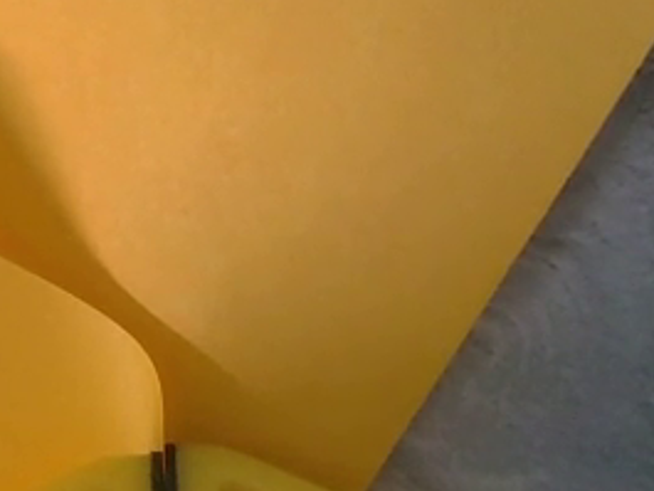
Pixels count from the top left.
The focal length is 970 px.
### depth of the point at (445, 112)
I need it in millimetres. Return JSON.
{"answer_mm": 83}

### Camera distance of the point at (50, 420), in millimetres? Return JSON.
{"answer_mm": 95}

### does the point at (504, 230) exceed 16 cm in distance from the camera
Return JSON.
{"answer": false}

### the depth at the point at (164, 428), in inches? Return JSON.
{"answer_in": 3.7}

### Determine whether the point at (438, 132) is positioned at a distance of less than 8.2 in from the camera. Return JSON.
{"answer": true}

